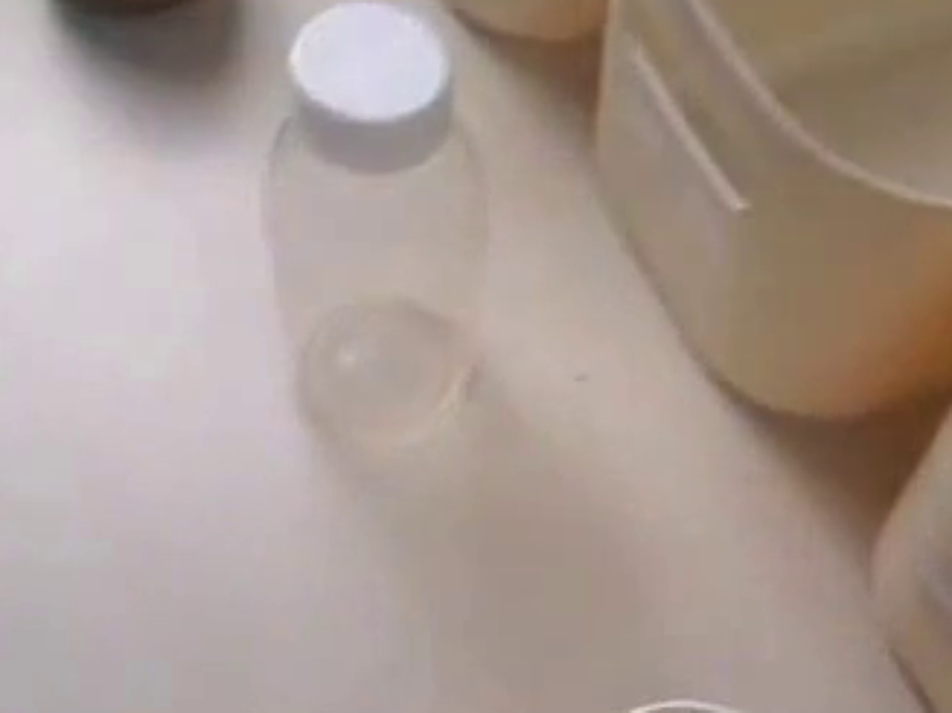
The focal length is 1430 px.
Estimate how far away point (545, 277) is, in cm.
49.9
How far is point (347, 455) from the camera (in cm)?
46.3
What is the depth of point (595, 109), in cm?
53.5
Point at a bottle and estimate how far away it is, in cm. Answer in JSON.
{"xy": [374, 178], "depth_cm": 34.9}
